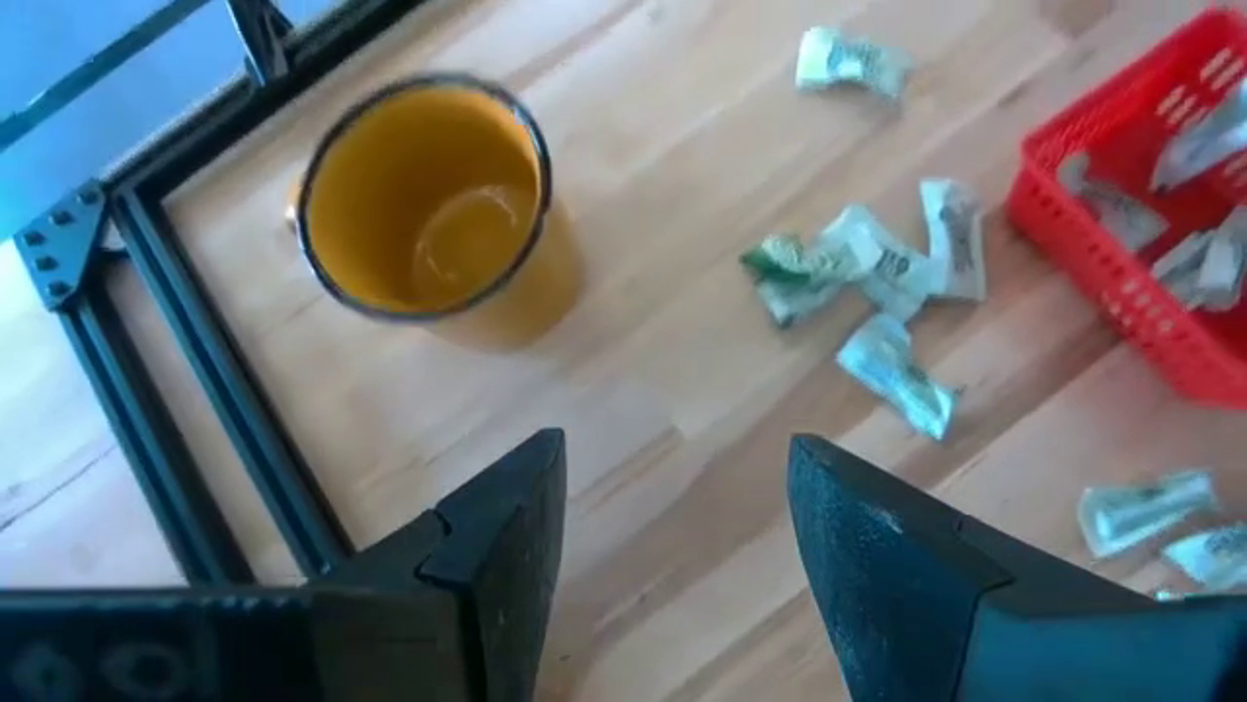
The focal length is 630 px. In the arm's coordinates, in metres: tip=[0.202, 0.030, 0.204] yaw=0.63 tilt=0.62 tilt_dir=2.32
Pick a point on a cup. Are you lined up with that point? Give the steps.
Cup: at (431, 223)
Where the gripper would land if lowered vertically: (688, 508)
Offset right in the picture: about -0.134 m
Offset up in the picture: about 0.151 m
Picture right, in the arm's axes = (cos(yaw), sin(yaw)) = (cos(0.63), sin(0.63)) = (0.808, 0.589)
Picture up, in the arm's axes = (-sin(yaw), cos(yaw)) = (-0.589, 0.808)
Move = offset right * picture right + offset up * picture up = -0.134 * (0.808, 0.589) + 0.151 * (-0.589, 0.808) = (-0.197, 0.043) m
New position = tip + move = (0.202, 0.030) + (-0.197, 0.043) = (0.005, 0.073) m
Length of the move = sqrt((-0.197)^2 + 0.043^2) = 0.202 m
Lined up (within 0.02 m)? 0.202 >= 0.02, so no
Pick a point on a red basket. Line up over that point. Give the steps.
Red basket: at (1119, 125)
Where the gripper would land if lowered vertically: (688, 508)
Offset right in the picture: about 0.219 m
Offset up in the picture: about 0.180 m
Picture right, in the arm's axes = (cos(yaw), sin(yaw)) = (cos(0.63), sin(0.63)) = (0.808, 0.589)
Picture up, in the arm's axes = (-sin(yaw), cos(yaw)) = (-0.589, 0.808)
Move = offset right * picture right + offset up * picture up = 0.219 * (0.808, 0.589) + 0.180 * (-0.589, 0.808) = (0.071, 0.274) m
New position = tip + move = (0.202, 0.030) + (0.071, 0.274) = (0.273, 0.304) m
Length of the move = sqrt(0.071^2 + 0.274^2) = 0.283 m
Lined up already (within 0.02 m)? 0.283 >= 0.02, so no
